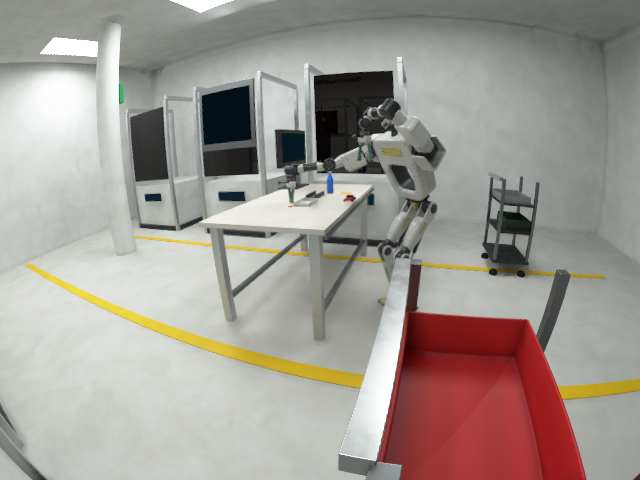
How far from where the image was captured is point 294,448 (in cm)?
119.4

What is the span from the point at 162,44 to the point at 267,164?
3.43 meters

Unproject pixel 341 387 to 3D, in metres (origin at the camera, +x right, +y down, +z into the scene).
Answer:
(0.127, 0.870, 1.599)

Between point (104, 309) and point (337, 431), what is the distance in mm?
2498

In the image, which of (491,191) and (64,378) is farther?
(491,191)

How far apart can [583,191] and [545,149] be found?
44.85 inches

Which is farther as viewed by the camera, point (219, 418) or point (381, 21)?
point (381, 21)

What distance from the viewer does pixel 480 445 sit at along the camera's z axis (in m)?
0.43

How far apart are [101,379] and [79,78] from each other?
6.05 m

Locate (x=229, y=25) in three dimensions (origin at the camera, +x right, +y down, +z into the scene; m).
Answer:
(-1.633, -3.872, 4.202)

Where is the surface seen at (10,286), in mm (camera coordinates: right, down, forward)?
(-4589, 689, 2626)

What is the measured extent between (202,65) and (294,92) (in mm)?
2621

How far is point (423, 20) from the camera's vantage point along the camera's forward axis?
3.93 meters

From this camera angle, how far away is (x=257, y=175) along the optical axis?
493.5 cm

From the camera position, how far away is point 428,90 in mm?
4355

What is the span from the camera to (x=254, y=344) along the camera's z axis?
2.01 metres

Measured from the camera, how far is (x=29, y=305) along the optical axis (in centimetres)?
224.7

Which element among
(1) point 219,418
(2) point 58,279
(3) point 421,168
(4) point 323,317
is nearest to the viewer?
(1) point 219,418

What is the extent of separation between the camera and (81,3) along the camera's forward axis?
81.07 inches

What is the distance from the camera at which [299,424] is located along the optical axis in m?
1.34

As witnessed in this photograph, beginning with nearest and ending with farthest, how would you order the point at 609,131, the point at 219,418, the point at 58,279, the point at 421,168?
the point at 219,418
the point at 421,168
the point at 58,279
the point at 609,131

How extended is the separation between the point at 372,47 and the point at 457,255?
3779mm

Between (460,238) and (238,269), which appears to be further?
(460,238)
